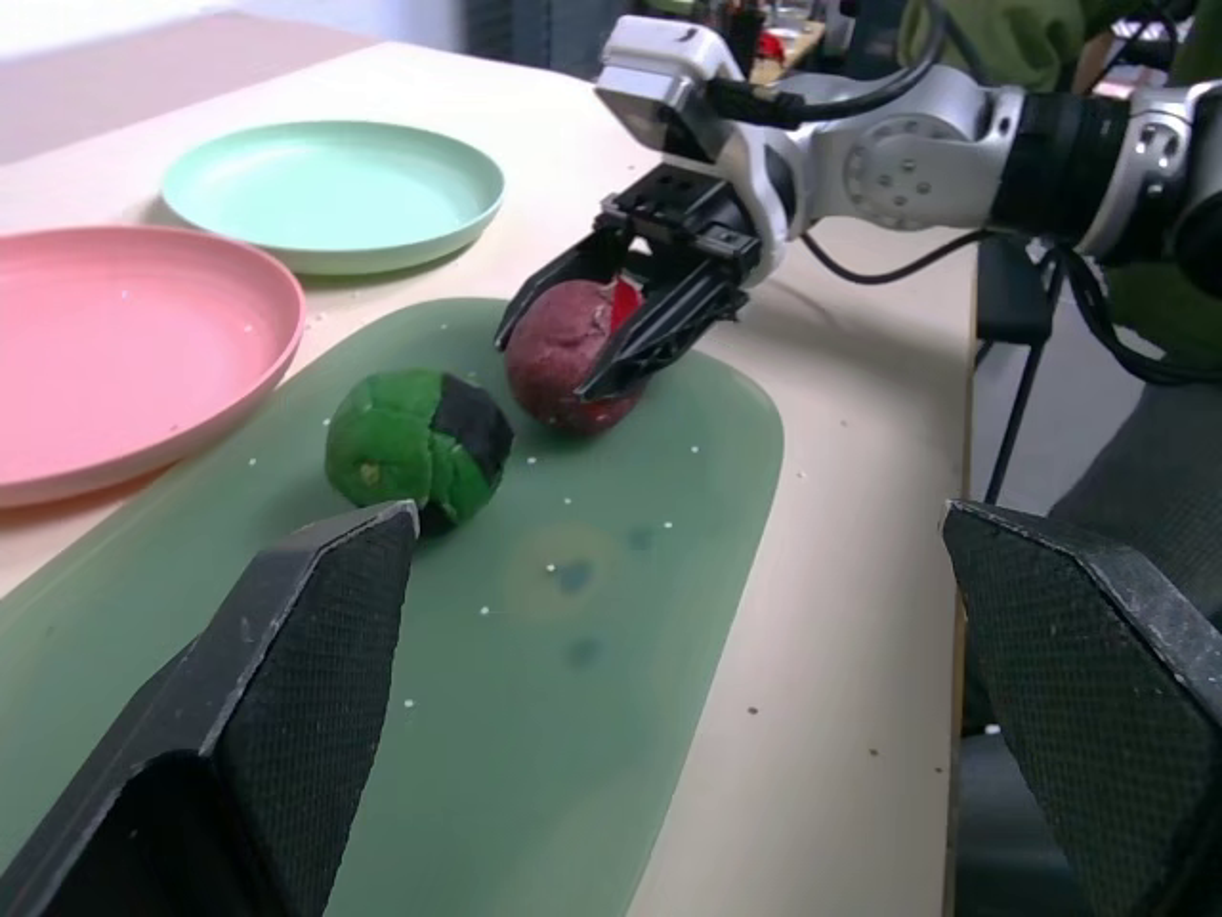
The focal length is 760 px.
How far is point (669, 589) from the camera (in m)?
0.258
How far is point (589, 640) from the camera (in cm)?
23.9
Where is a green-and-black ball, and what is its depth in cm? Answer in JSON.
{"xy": [413, 434], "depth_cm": 23.0}
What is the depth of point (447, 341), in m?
0.357
